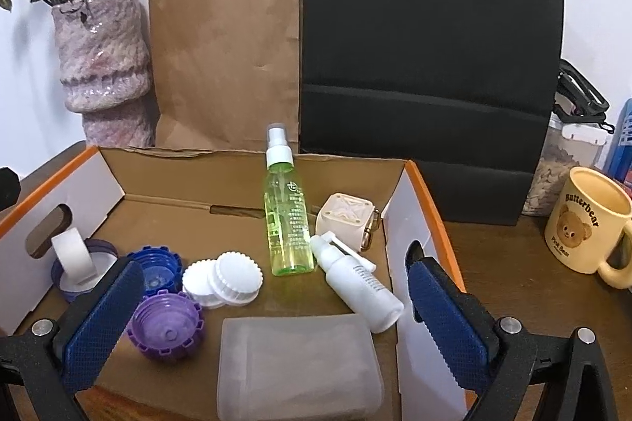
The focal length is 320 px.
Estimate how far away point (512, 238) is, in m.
0.259
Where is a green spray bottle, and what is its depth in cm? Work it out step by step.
Position in the image: (288, 223)
Endpoints: (264, 201), (303, 196)
Size in pixels = sqrt((303 - 264)^2 + (201 - 196)^2) = 39 px
True size: about 3.1 cm
Depth = focal length * true size / size in pixels = 320 * 3.1 / 39 = 25.4 cm
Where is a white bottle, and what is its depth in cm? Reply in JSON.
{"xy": [357, 282], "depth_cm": 20.1}
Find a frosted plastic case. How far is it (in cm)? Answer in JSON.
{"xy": [300, 368], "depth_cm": 13.9}
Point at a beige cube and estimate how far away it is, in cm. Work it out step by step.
Position in the image: (342, 220)
Endpoints: (320, 211), (372, 229)
Size in pixels = sqrt((372 - 320)^2 + (229 - 211)^2) = 55 px
True size: about 4.7 cm
Depth = focal length * true size / size in pixels = 320 * 4.7 / 55 = 27.3 cm
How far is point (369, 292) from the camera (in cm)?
19.3
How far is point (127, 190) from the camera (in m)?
0.334
